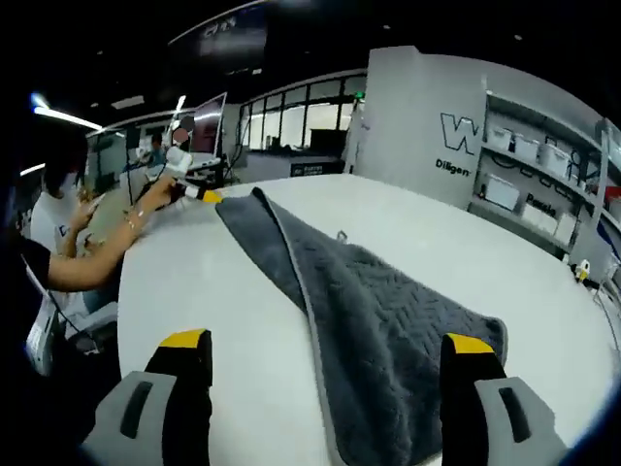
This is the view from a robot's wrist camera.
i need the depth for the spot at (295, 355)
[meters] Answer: Around 0.189 meters
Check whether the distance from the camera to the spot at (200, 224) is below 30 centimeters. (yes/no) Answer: No
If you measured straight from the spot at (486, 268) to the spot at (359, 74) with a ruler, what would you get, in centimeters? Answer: Around 405.9 centimeters
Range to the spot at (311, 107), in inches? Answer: Around 153.9 inches
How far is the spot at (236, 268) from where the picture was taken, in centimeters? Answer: Around 31.1 centimeters
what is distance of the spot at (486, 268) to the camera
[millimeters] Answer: Around 360 millimeters
